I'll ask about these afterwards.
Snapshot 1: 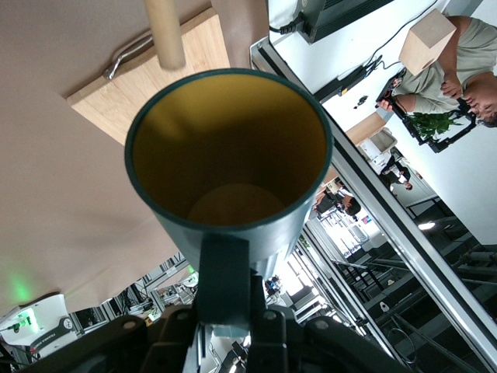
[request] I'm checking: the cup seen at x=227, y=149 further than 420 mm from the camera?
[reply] no
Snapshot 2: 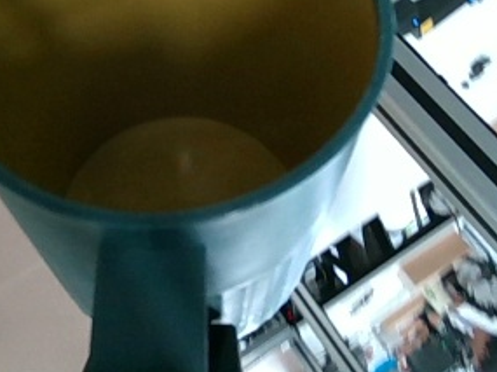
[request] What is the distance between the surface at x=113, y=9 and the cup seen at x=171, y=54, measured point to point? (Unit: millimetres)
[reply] Straight line: 25 mm.
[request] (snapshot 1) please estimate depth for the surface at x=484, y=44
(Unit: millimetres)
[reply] It's 1460 mm away.
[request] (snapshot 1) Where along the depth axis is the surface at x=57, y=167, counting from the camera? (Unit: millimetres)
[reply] It's about 510 mm away.
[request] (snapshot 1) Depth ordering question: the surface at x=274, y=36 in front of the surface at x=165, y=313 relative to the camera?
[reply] no
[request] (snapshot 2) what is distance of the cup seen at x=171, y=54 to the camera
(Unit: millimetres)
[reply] The depth is 175 mm.
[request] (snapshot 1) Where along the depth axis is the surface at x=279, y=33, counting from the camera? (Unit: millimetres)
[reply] Approximately 552 mm.
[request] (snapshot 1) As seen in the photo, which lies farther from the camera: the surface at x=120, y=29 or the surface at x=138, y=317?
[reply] the surface at x=120, y=29
